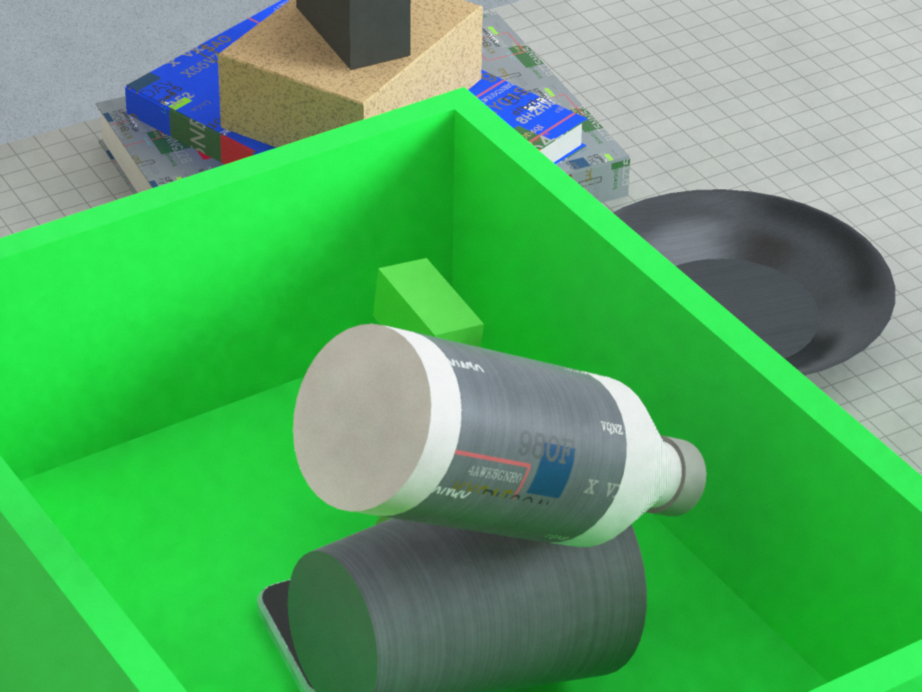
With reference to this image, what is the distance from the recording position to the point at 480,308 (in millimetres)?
1308

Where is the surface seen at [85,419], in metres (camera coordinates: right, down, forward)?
(-0.163, 0.032, 1.244)

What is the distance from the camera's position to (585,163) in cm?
140.9

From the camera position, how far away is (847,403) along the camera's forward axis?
1.298 m

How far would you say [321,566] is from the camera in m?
1.063

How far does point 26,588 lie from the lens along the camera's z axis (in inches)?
41.32

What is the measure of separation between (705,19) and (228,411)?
0.423m

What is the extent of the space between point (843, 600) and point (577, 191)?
0.707 feet

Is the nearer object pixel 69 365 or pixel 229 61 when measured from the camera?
pixel 69 365

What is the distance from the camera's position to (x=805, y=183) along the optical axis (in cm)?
143.9

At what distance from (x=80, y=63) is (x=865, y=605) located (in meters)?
2.289

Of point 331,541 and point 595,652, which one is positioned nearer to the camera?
point 595,652

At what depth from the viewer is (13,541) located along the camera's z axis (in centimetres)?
104.4

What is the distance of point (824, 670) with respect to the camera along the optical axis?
114.9 cm

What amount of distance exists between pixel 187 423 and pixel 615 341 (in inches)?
7.90

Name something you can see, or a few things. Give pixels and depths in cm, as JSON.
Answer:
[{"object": "bottle", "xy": [483, 441], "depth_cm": 97.4}, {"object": "block", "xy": [424, 304], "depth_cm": 119.4}]

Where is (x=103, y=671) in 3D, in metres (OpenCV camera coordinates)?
(-0.125, 0.113, 1.001)

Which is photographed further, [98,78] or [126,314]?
[98,78]
